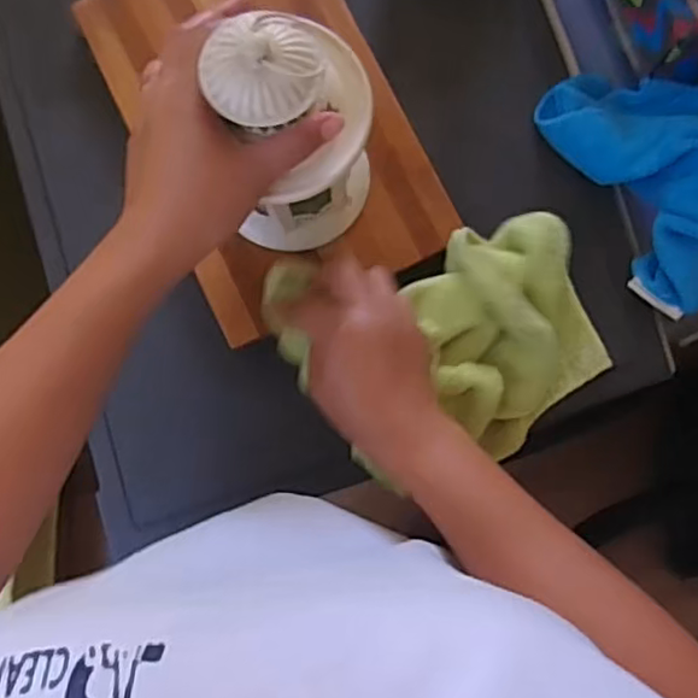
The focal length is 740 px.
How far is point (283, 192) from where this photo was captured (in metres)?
0.397

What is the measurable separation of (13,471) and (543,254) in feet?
1.074

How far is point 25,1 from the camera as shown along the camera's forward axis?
54.0 centimetres

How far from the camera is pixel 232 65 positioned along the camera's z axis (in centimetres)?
35.1

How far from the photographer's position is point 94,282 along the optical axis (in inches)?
14.19

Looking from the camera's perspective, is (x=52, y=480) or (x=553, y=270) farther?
(x=553, y=270)

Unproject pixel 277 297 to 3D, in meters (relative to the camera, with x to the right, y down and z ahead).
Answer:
(-0.045, -0.035, 0.485)

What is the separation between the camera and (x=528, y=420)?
488 mm

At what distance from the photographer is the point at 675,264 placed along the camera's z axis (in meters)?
0.482

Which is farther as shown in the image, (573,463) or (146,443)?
(573,463)

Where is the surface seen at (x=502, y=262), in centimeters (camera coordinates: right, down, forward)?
(9.8, -5.6, 46.3)

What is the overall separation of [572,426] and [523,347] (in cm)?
86.9

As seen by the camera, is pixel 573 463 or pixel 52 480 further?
pixel 573 463

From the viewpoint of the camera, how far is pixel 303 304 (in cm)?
46.3

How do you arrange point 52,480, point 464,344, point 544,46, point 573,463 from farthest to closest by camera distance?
point 573,463 > point 544,46 > point 464,344 > point 52,480

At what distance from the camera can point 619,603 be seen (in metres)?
0.371

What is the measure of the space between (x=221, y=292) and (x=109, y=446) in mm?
127

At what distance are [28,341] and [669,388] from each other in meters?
1.232

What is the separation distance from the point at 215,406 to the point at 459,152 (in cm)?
24.9

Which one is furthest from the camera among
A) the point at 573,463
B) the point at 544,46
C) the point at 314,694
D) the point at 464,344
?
the point at 573,463

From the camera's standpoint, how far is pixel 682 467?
1.317 metres

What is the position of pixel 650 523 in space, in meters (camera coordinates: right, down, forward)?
(0.561, 0.320, 1.361)

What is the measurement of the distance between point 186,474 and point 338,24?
0.333 meters
